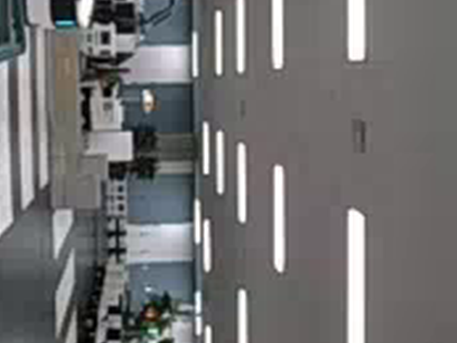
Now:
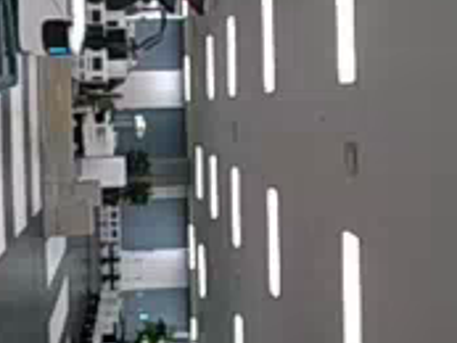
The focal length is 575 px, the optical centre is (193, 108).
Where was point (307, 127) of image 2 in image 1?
[315, 105]
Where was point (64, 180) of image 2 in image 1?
[71, 154]
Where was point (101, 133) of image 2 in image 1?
[108, 107]
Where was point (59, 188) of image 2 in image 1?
[66, 162]
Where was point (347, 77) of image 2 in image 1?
[357, 55]
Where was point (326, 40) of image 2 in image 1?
[336, 17]
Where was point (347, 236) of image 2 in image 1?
[352, 214]
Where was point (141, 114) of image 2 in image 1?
[148, 89]
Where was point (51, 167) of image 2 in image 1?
[58, 141]
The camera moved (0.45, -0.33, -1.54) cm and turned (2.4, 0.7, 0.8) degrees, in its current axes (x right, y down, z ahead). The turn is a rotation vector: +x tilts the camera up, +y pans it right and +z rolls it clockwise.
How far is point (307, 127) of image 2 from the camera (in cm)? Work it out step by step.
Match in image 1: (315, 105)
Lens distortion: small
Corrected for the turn = (315, 105) rotated by (-2.4, -0.7, -0.8) degrees = (308, 127)
Disparity in x = 308 - 307 = 1 px, too small to triangulate
Estimated depth ≈ 544.8 cm
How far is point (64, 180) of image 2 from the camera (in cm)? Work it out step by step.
Match in image 1: (71, 154)
Lens distortion: small
Corrected for the turn = (71, 154) rotated by (-2.4, -0.7, -0.8) degrees = (64, 180)
Disparity in x = 64 - 64 = 0 px, too small to triangulate
Estimated depth ≈ 753.6 cm
